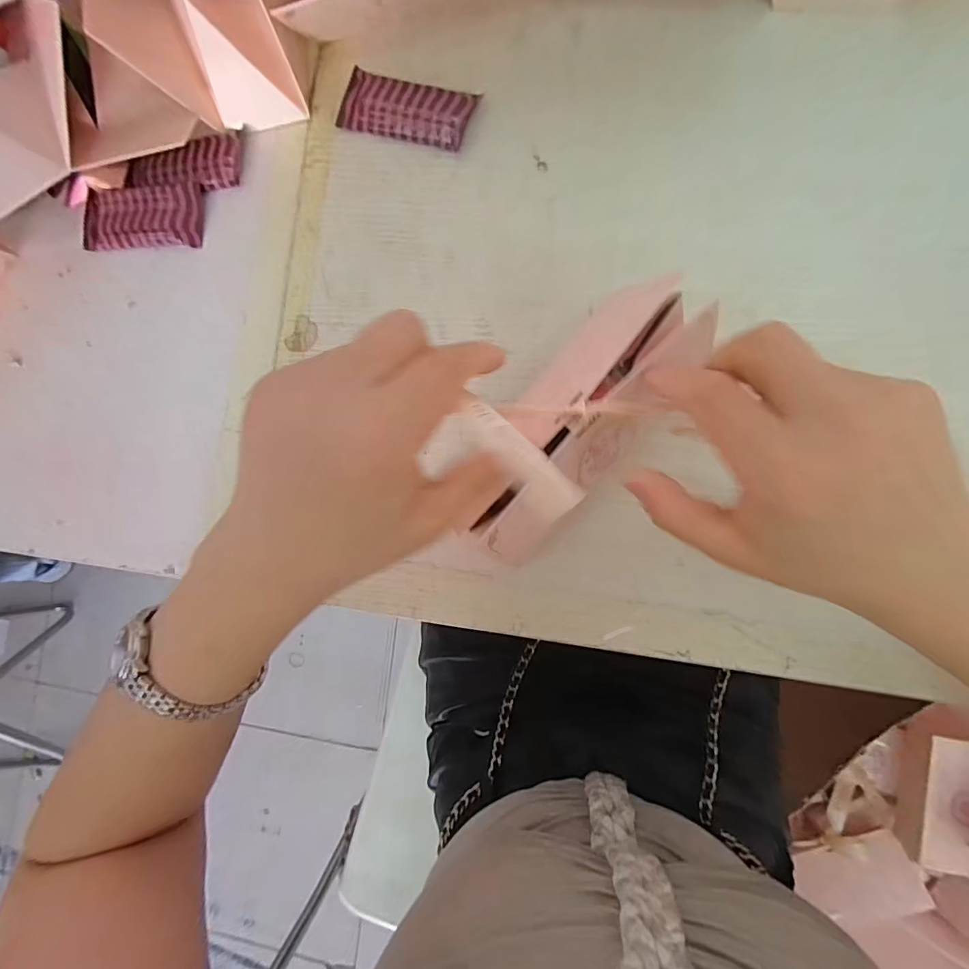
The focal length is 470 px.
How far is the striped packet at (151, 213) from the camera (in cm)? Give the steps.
Endpoints: (82, 220), (205, 215)
Real size ≈ 9.2 cm
Size in pixels = √((205 - 82)² + (220 - 215)²) = 123 px
Depth = focal length · real size / size in pixels = 470 · 9.2 / 123 = 35.2 cm
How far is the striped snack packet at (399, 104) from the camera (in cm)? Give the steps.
Endpoints: (343, 96), (468, 125)
Real size ≈ 9.0 cm
Size in pixels = √((468 - 343)² + (125 - 96)²) = 128 px
Depth = focal length · real size / size in pixels = 470 · 9.0 / 128 = 33.0 cm
